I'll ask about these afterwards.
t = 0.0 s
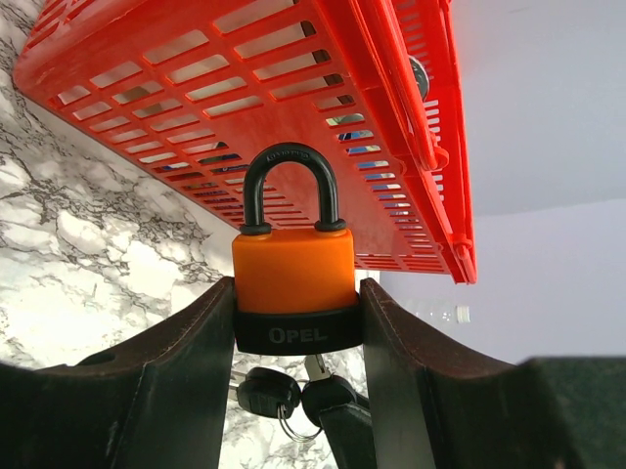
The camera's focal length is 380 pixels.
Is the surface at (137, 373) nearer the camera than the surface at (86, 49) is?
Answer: yep
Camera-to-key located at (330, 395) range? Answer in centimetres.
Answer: Roughly 15.3 cm from the viewpoint.
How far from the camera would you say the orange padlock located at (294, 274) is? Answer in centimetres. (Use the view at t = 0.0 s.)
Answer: 12.6 cm or so.
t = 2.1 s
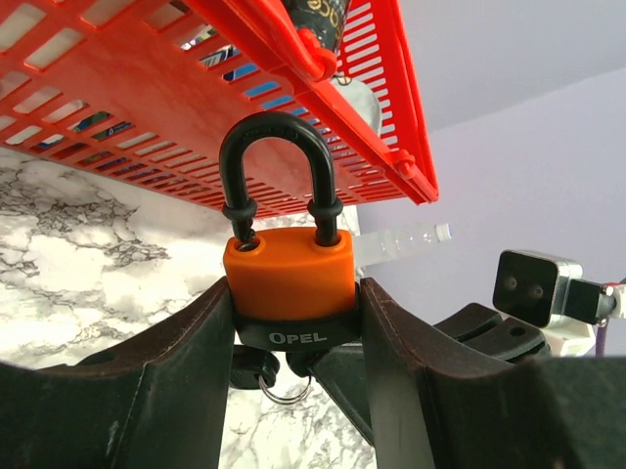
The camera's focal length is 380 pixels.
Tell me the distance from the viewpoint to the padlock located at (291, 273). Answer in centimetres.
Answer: Roughly 11.8 cm from the viewpoint.
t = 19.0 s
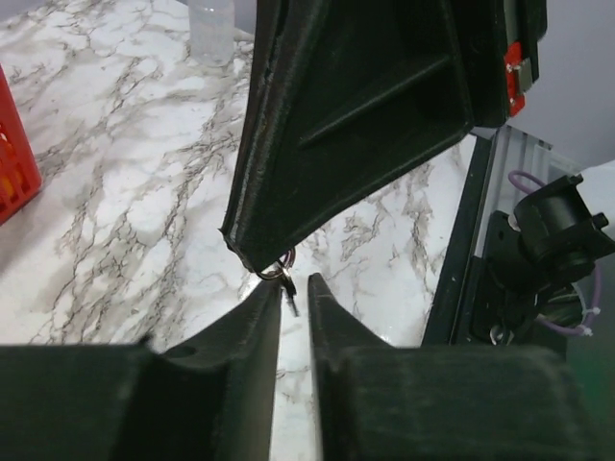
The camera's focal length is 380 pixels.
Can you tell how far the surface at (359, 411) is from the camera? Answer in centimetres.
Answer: 3.1 cm from the camera.
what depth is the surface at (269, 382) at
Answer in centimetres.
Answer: It's about 10.8 cm away.
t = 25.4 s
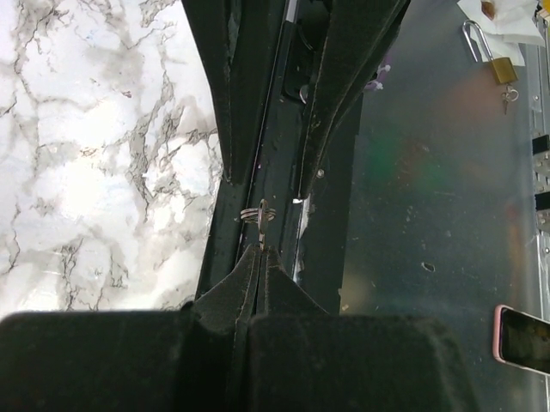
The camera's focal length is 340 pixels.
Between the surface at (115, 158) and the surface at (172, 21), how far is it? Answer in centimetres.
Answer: roughly 16.8 cm
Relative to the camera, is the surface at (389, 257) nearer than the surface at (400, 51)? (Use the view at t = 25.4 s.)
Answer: yep
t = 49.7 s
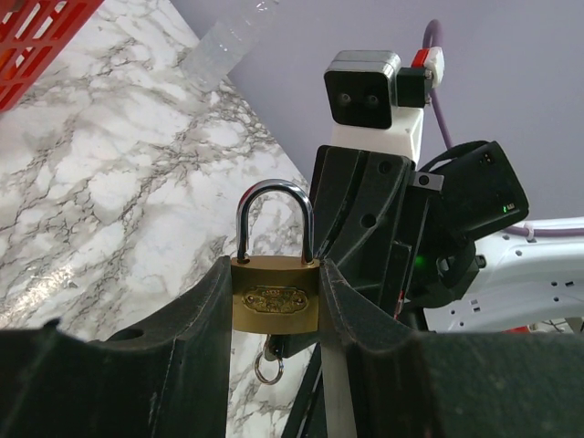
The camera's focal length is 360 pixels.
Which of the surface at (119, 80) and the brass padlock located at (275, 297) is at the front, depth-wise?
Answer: the brass padlock located at (275, 297)
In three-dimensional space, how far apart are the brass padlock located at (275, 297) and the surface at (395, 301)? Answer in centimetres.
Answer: About 9.7 cm, straight-line.
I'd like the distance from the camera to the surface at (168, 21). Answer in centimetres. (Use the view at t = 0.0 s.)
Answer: I'd say 16.7 cm.
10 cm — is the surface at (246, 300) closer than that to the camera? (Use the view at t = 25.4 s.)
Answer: yep
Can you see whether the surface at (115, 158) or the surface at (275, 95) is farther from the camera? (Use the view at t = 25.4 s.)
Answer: The surface at (275, 95) is further.
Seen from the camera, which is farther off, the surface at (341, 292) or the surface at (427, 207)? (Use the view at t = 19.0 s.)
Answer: It would be the surface at (427, 207).
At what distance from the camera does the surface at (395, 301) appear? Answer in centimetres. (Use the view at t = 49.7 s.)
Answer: I'd say 21.1 cm.
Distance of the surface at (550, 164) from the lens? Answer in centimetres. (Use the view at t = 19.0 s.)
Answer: Roughly 61.2 cm.
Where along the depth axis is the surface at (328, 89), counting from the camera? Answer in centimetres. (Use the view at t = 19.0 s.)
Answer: Depth: 10.0 cm.
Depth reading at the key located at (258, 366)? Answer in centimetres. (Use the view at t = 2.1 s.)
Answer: The depth is 14.7 cm.
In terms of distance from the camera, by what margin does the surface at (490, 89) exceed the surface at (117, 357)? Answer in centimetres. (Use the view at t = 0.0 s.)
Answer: I'd say 48.5 cm.
